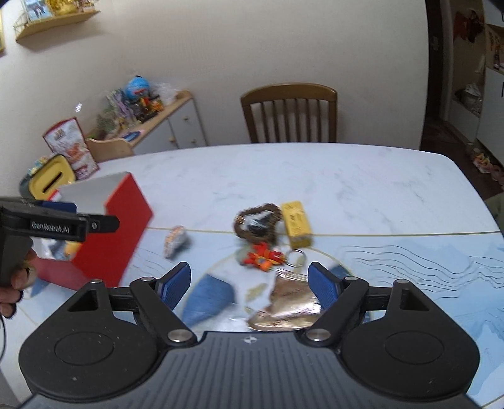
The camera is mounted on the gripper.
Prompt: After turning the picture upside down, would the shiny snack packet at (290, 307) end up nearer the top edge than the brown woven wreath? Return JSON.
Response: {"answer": "yes"}

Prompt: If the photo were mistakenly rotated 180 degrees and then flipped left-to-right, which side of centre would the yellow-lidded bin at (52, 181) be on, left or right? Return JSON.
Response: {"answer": "left"}

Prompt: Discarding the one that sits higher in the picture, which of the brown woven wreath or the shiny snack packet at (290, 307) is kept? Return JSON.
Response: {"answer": "the shiny snack packet"}

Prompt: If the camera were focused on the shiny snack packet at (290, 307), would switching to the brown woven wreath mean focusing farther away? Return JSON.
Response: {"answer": "yes"}

